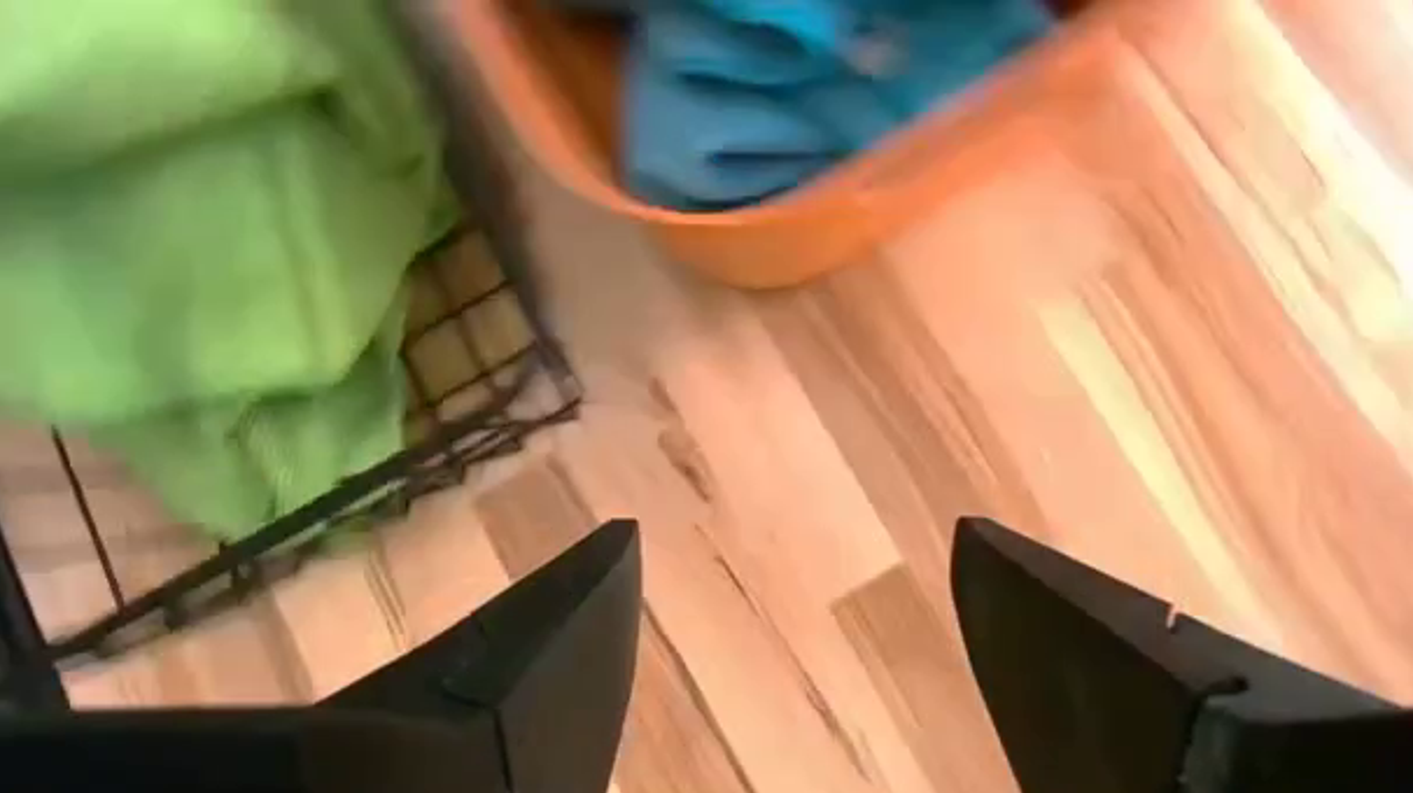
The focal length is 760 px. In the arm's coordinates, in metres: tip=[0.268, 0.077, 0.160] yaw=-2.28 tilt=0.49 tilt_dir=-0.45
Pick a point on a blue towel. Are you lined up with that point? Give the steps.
Blue towel: pixel (772, 82)
Going straight down, the gripper lands at: (829, 527)
Error right in the image ~ -0.015 m
Error up in the image ~ 0.139 m
Image right, in the arm's axes = (cos(yaw), sin(yaw)) = (cos(-2.28), sin(-2.28)) = (-0.651, -0.759)
Image up, in the arm's axes = (-sin(yaw), cos(yaw)) = (0.759, -0.651)
Move = error right * image right + error up * image up = -0.015 * (-0.651, -0.759) + 0.139 * (0.759, -0.651) = (0.115, -0.079) m
Goal = tip + move = (0.268, 0.077) + (0.115, -0.079) = (0.383, -0.002) m
Distance to move = sqrt(0.115**2 + (-0.079)**2) = 0.140 m
Lined up (within 0.02 m)? 0.140 >= 0.02, so no
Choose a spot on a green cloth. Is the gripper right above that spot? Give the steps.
Green cloth: pixel (213, 194)
Going straight down, the gripper lands at: (829, 527)
Error right in the image ~ -0.182 m
Error up in the image ~ 0.100 m
Image right, in the arm's axes = (cos(yaw), sin(yaw)) = (cos(-2.28), sin(-2.28)) = (-0.651, -0.759)
Image up, in the arm's axes = (-sin(yaw), cos(yaw)) = (0.759, -0.651)
Move = error right * image right + error up * image up = -0.182 * (-0.651, -0.759) + 0.100 * (0.759, -0.651) = (0.194, 0.073) m
Goal = tip + move = (0.268, 0.077) + (0.194, 0.073) = (0.462, 0.150) m
Distance to move = sqrt(0.194**2 + 0.073**2) = 0.207 m
Lined up (within 0.02 m)? 0.207 >= 0.02, so no
